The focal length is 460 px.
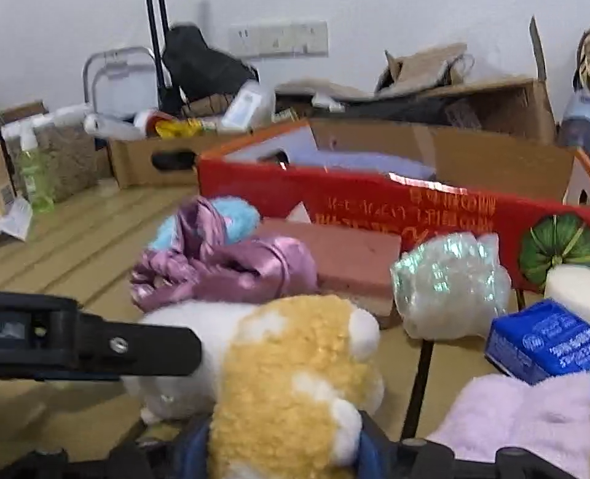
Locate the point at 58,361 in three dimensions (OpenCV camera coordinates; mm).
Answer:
(-60, 29, 102)

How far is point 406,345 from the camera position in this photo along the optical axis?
24.7 cm

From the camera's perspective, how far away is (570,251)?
0.26 m

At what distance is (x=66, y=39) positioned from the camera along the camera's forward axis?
122.9 cm

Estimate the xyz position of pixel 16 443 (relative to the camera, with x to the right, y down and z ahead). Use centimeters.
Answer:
(-13.8, 9.5, 17.8)

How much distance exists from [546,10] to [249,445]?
3.479 ft

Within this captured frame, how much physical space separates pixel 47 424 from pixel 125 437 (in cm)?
4.8

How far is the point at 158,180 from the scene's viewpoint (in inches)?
23.01

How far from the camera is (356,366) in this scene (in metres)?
0.14

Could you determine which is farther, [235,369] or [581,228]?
[581,228]

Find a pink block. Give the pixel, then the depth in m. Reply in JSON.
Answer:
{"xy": [336, 255], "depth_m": 0.283}

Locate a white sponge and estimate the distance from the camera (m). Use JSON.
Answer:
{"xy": [588, 298], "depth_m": 0.223}

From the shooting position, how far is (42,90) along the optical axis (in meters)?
1.33

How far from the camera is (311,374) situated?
129 millimetres

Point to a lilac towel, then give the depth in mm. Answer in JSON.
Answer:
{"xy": [527, 424], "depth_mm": 124}

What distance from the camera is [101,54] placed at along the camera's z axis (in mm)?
1208

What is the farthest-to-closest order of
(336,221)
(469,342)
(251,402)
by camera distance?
(336,221)
(469,342)
(251,402)

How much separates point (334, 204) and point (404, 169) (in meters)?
0.16

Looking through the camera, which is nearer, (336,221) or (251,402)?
(251,402)

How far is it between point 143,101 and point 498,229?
3.831ft

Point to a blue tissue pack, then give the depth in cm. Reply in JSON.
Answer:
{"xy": [563, 347], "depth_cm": 19.0}
